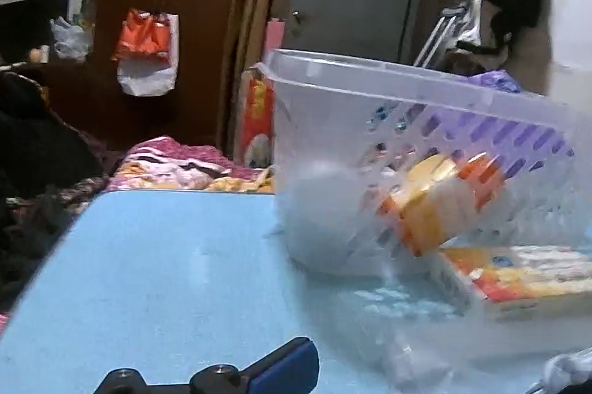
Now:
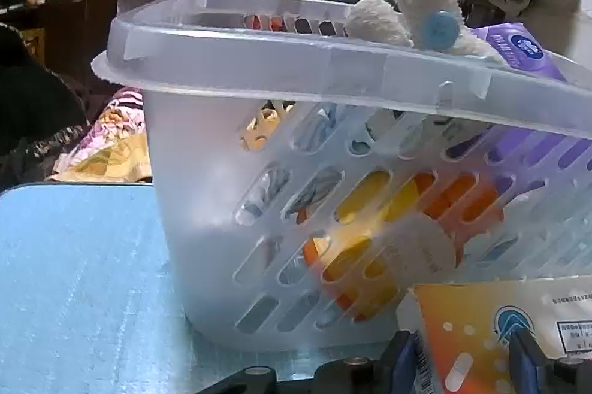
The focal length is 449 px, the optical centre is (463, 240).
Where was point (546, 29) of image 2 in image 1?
[524, 78]
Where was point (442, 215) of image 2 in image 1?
[467, 180]
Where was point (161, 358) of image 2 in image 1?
[279, 281]
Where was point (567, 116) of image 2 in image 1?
[535, 115]
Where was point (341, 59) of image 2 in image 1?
[421, 83]
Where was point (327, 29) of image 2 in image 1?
hidden
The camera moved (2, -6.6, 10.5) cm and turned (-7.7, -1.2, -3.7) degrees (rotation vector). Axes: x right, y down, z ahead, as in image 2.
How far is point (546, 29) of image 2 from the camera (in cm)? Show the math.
In image 1: (524, 78)
Lens distortion: too large to triangulate
Depth ≈ 129.1 cm
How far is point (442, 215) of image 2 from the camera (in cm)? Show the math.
In image 1: (467, 180)
Lens distortion: small
Corrected for the turn = (467, 180) rotated by (7.7, 1.2, 3.7) degrees = (483, 118)
Disparity in y = 118 − 215 = -97 px
Pixels from centre = 118 − 240 = -122 px
Depth = (focal length × move down − pixels from centre × move ahead) ÷ disparity = (449 × (-6.6) − (-122) × 10.5) ÷ (-97) = (-2963.4 − (-1281)) ÷ (-97) = -1682.4 ÷ (-97) = 17.3 cm
